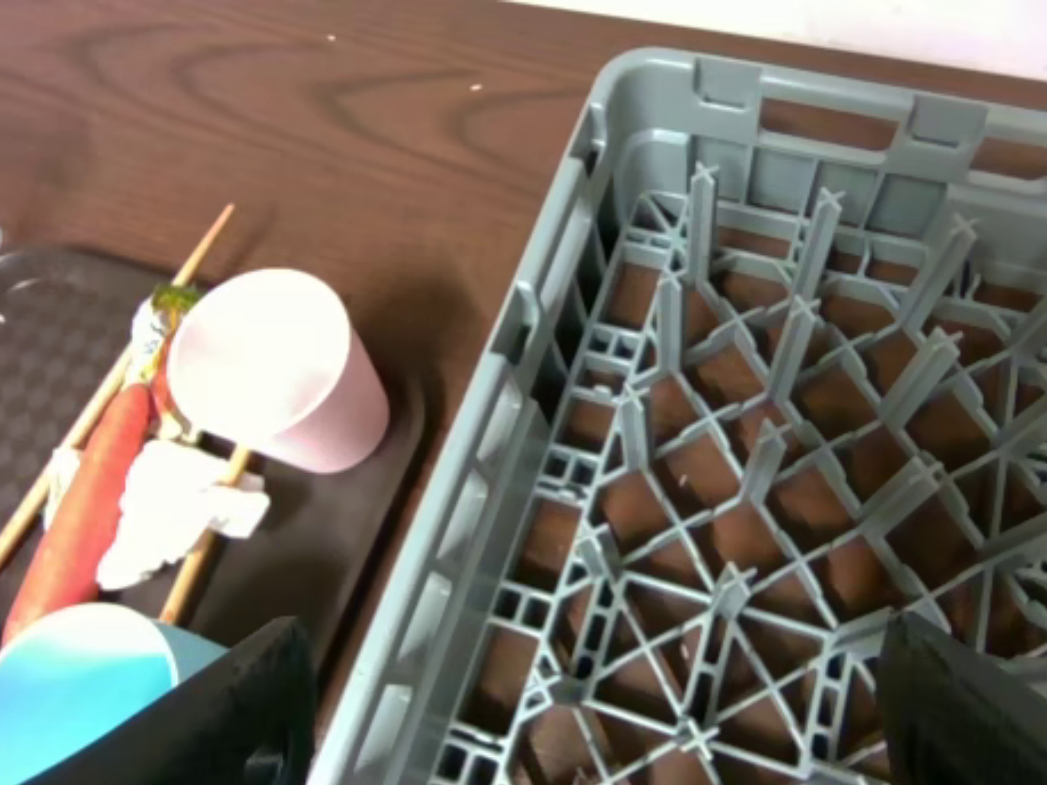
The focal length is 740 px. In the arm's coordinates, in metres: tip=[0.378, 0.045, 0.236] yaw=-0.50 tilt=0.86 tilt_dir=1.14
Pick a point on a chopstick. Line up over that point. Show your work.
Chopstick: pixel (7, 539)
Going straight down, the gripper lands at: (650, 724)
Gap right in the image ≈ -0.312 m
Gap up in the image ≈ 0.080 m
Image right, in the arm's axes = (cos(yaw), sin(yaw)) = (cos(-0.50), sin(-0.50)) = (0.878, -0.479)
Image up, in the arm's axes = (-sin(yaw), cos(yaw)) = (0.479, 0.878)
Move = gap right × image right + gap up × image up = -0.312 × (0.878, -0.479) + 0.080 × (0.479, 0.878) = (-0.236, 0.220) m
New position = tip + move = (0.378, 0.045) + (-0.236, 0.220) = (0.142, 0.265) m
Distance to move = √((-0.236)² + 0.220²) = 0.323 m
Lined up before the move (within 0.02 m)? 0.323 ≥ 0.02, so no
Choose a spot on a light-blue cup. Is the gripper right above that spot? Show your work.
Light-blue cup: pixel (94, 660)
Going straight down, the gripper lands at: (650, 724)
Gap right in the image ≈ -0.212 m
Gap up in the image ≈ 0.020 m
Image right, in the arm's axes = (cos(yaw), sin(yaw)) = (cos(-0.50), sin(-0.50)) = (0.878, -0.479)
Image up, in the arm's axes = (-sin(yaw), cos(yaw)) = (0.479, 0.878)
Move = gap right × image right + gap up × image up = -0.212 × (0.878, -0.479) + 0.020 × (0.479, 0.878) = (-0.177, 0.119) m
New position = tip + move = (0.378, 0.045) + (-0.177, 0.119) = (0.201, 0.164) m
Distance to move = √((-0.177)² + 0.119²) = 0.213 m
Lined up (within 0.02 m)? 0.213 ≥ 0.02, so no
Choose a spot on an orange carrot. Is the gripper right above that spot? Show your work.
Orange carrot: pixel (58, 583)
Going straight down, the gripper lands at: (650, 724)
Gap right in the image ≈ -0.266 m
Gap up in the image ≈ 0.057 m
Image right, in the arm's axes = (cos(yaw), sin(yaw)) = (cos(-0.50), sin(-0.50)) = (0.878, -0.479)
Image up, in the arm's axes = (-sin(yaw), cos(yaw)) = (0.479, 0.878)
Move = gap right × image right + gap up × image up = -0.266 × (0.878, -0.479) + 0.057 × (0.479, 0.878) = (-0.206, 0.177) m
New position = tip + move = (0.378, 0.045) + (-0.206, 0.177) = (0.172, 0.222) m
Distance to move = √((-0.206)² + 0.177²) = 0.272 m
Lined up (within 0.02 m)? 0.272 ≥ 0.02, so no
